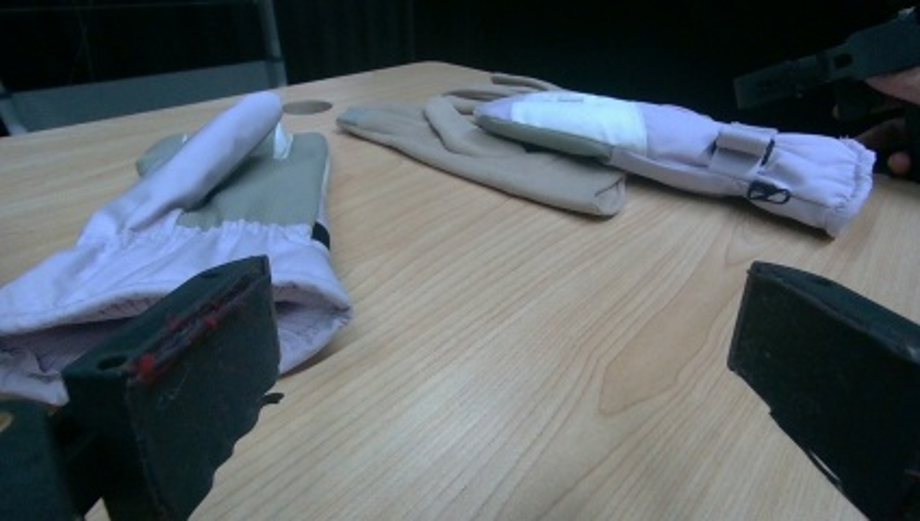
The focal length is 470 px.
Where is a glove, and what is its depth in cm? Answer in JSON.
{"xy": [799, 174], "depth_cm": 25.8}
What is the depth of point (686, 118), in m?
0.298
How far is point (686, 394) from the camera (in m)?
0.169
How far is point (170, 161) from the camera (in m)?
0.221
